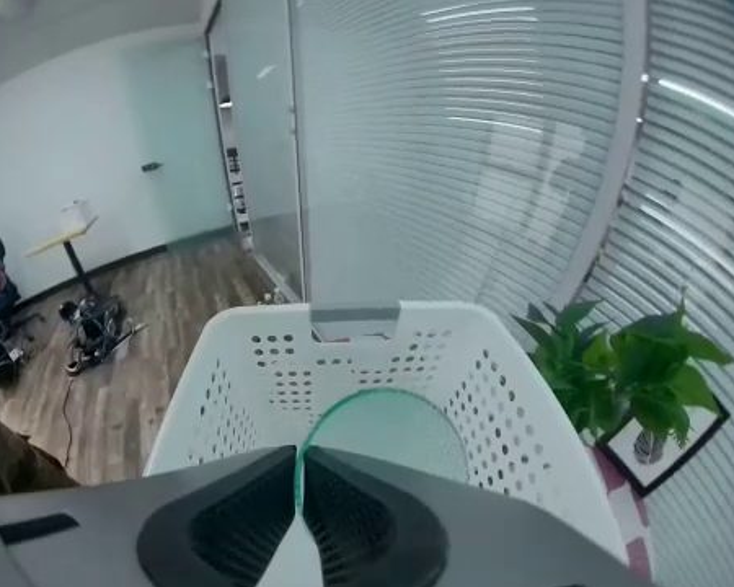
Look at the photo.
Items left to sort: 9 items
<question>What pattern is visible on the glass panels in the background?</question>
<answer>Horizontal stripes</answer>
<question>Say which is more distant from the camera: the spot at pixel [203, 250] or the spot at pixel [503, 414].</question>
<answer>the spot at pixel [203, 250]</answer>
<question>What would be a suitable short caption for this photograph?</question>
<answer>Gripper over a laundry basket indoors</answer>
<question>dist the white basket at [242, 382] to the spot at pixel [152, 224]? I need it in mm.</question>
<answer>3133 millimetres</answer>
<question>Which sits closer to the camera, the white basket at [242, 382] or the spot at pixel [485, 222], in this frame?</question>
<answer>the white basket at [242, 382]</answer>
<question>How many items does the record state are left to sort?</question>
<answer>The record states that 9 items are left to sort.</answer>
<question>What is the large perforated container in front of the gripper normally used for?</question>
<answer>Holding or carrying laundry</answer>
